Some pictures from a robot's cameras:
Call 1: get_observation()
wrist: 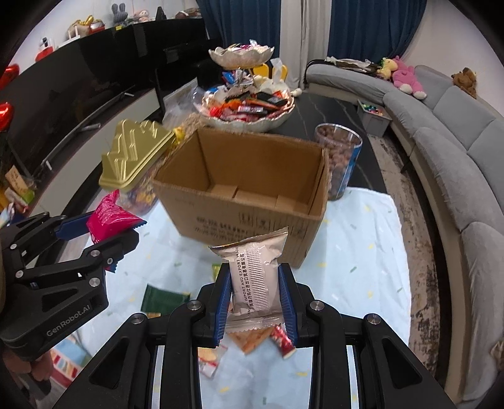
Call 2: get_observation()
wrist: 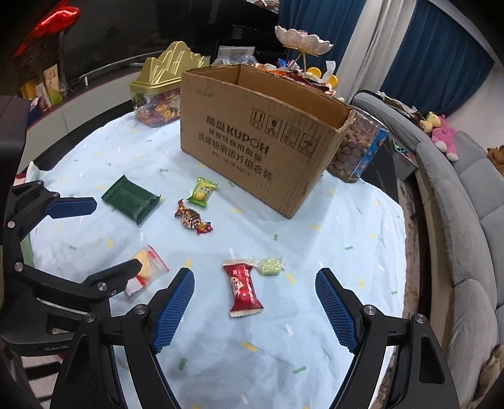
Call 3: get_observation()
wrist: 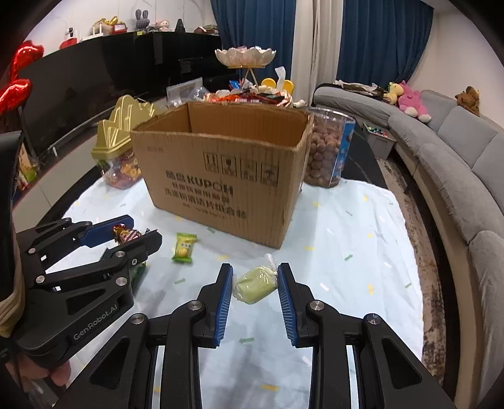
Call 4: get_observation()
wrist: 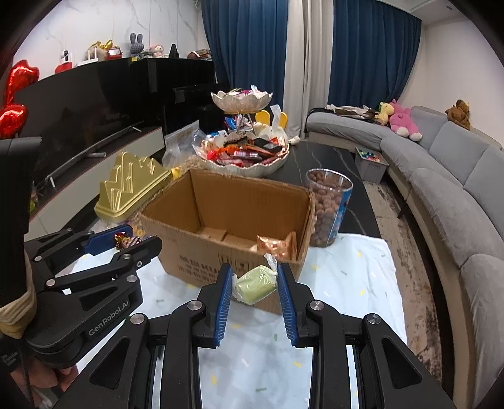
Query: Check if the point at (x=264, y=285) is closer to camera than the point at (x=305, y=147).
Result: Yep.
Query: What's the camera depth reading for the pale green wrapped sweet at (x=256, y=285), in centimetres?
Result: 11.4
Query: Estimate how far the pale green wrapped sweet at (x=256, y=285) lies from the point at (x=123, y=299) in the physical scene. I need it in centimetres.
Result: 7.9
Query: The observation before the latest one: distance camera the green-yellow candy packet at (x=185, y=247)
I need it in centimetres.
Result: 24.5
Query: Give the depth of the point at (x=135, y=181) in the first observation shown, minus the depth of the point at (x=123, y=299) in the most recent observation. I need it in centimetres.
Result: 25.2
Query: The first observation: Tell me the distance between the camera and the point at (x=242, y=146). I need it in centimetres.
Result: 32.2
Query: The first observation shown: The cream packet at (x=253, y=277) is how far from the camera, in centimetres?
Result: 10.4
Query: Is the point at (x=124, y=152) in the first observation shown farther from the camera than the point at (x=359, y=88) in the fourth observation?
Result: Nope.
